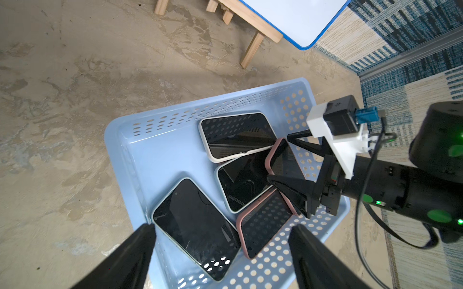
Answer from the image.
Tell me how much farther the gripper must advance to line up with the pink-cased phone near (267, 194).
16.0 cm more.
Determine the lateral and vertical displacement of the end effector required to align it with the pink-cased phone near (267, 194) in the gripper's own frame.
Go 7.9 cm right and 12.8 cm down.
